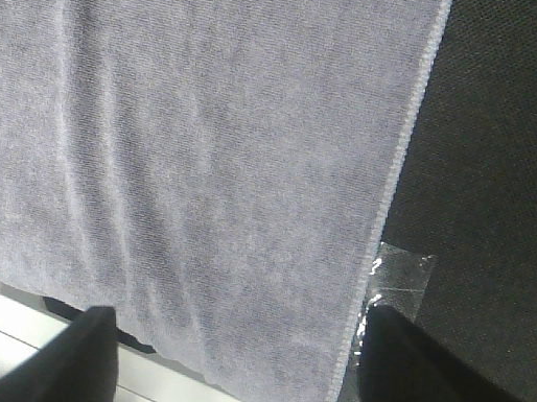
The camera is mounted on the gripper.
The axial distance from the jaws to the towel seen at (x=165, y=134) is 18.3cm.
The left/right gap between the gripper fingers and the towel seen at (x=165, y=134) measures 3.6cm to the left.
